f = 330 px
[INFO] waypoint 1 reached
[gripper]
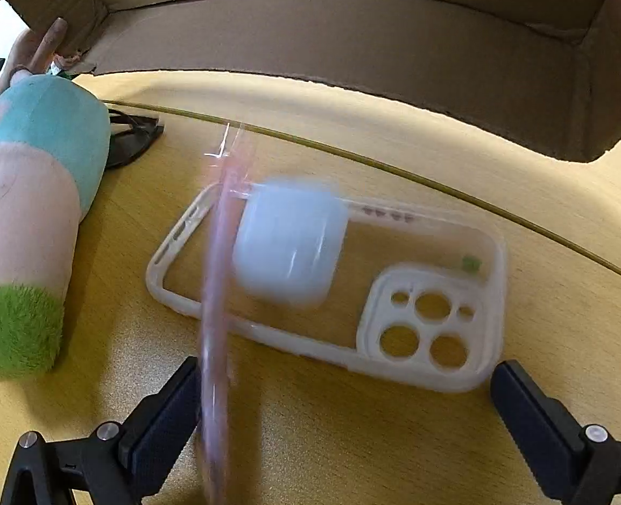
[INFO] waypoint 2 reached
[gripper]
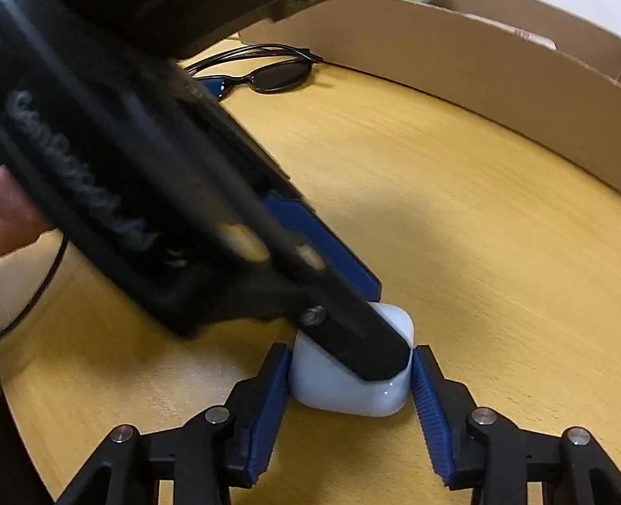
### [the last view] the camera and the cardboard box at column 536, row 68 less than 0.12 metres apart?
No.

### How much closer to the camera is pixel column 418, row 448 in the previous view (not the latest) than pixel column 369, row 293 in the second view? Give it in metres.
0.034 metres.

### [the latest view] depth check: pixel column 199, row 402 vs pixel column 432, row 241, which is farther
Pixel column 432, row 241.

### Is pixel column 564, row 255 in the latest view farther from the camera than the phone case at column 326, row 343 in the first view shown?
Yes.

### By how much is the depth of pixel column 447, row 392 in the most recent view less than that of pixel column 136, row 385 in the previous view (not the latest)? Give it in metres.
0.034 metres.

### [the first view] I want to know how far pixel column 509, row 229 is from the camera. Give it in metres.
About 0.143 metres.

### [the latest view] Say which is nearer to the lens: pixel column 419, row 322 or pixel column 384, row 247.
Pixel column 419, row 322.

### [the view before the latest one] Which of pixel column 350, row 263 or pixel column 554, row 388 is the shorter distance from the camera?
Pixel column 554, row 388.

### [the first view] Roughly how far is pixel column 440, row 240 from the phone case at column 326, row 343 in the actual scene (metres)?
About 0.070 metres.

